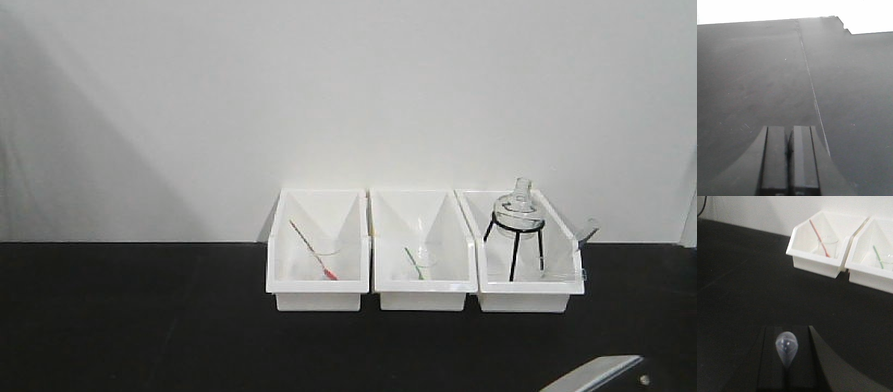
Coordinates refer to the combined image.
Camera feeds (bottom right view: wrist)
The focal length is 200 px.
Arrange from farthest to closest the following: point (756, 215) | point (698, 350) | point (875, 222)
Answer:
point (756, 215), point (875, 222), point (698, 350)

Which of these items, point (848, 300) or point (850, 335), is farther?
point (848, 300)

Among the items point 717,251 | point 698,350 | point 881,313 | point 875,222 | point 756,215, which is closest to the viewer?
point 698,350

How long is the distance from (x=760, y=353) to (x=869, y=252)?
0.585 m

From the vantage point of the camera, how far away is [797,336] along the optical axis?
0.352 feet

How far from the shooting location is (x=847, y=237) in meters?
0.480

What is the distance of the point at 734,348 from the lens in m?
0.356

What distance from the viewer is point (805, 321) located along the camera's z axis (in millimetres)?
408

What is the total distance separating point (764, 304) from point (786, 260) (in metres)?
0.211

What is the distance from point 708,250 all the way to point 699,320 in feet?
1.122

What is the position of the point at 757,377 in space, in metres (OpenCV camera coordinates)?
(-0.014, 0.031, 0.076)

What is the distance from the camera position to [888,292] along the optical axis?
1.564 feet

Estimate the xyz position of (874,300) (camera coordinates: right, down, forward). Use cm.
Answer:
(17.6, 1.4, 45.8)

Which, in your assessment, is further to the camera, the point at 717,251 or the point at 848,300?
the point at 717,251

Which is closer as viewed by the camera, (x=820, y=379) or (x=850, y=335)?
(x=820, y=379)

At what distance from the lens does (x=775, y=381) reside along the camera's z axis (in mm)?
77

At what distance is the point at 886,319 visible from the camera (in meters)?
0.411

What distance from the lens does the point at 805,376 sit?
8.5cm

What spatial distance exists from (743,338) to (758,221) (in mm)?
566

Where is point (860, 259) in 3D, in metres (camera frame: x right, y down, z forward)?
(0.179, -0.093, 0.556)

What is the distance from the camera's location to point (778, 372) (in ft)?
0.269

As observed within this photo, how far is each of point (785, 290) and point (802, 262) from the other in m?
0.105

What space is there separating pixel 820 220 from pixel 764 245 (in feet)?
0.681
